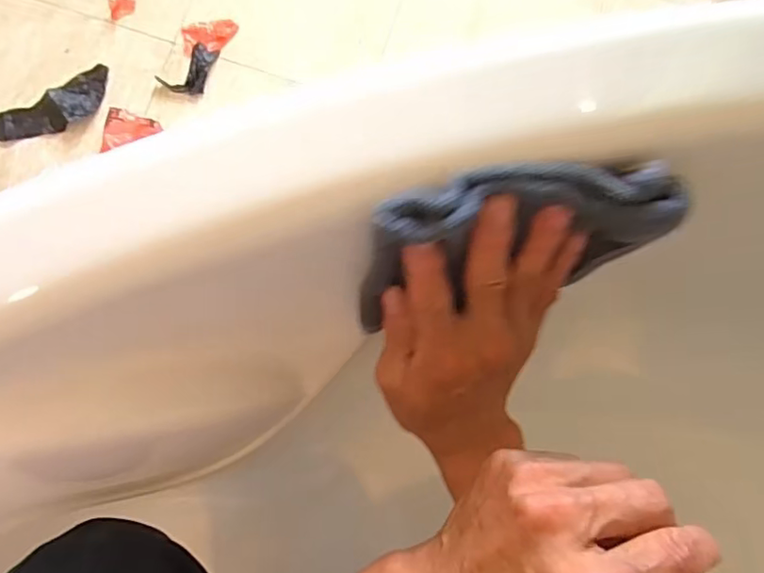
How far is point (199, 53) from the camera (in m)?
0.839
